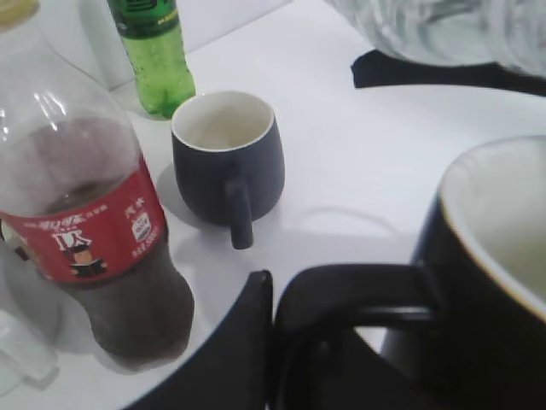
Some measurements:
1. Q: distance between point (18,143) and point (378,185)? I need it in m. Return JSON.
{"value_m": 0.292}
2. Checking: how far is point (301,26) from the dark blue-grey mug @ (227,163)? I need it in m. Return JSON.
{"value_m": 0.381}
